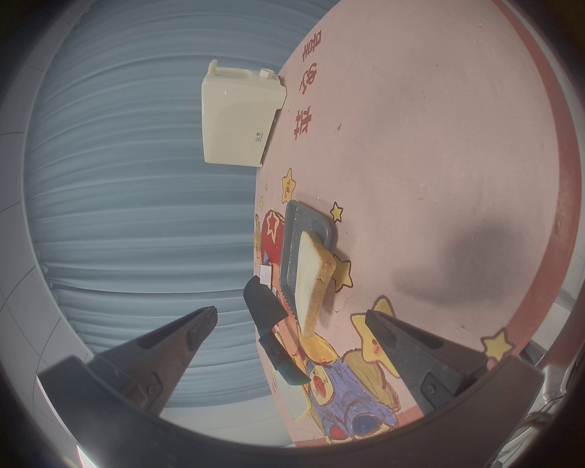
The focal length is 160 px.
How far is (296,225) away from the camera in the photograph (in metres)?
0.223

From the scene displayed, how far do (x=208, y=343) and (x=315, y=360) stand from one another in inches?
64.91

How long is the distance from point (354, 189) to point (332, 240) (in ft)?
0.177

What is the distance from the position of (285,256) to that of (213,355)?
1880 mm

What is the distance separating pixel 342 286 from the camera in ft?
0.474

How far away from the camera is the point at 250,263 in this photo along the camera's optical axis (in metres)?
1.148

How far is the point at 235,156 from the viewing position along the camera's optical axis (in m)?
0.372

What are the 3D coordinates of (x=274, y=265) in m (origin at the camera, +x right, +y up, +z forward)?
(-0.041, -0.070, 0.345)

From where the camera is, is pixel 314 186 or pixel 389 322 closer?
pixel 389 322

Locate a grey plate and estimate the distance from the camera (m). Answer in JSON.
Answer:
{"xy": [295, 226], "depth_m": 0.227}

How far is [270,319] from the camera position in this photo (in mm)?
270

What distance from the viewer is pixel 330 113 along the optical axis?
0.469ft

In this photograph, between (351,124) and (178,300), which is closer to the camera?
(351,124)

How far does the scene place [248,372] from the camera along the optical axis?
1698mm

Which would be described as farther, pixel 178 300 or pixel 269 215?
pixel 178 300

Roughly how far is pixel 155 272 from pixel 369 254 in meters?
1.294

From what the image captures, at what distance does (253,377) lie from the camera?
1810 mm

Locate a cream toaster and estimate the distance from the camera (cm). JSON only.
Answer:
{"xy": [239, 124], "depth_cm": 28.5}

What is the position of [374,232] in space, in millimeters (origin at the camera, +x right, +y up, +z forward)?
(61, 1, 110)
